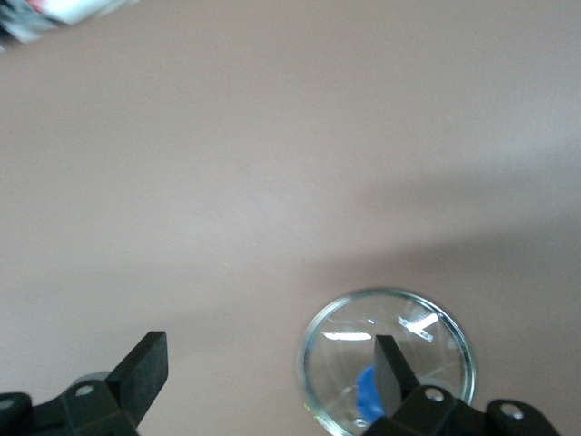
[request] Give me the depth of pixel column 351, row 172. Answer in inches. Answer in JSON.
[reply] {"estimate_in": 14.0}
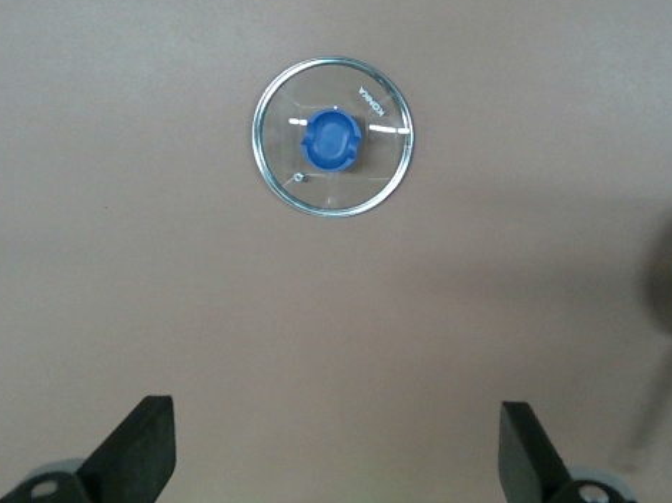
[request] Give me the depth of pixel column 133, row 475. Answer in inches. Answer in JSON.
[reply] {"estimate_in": 5.1}
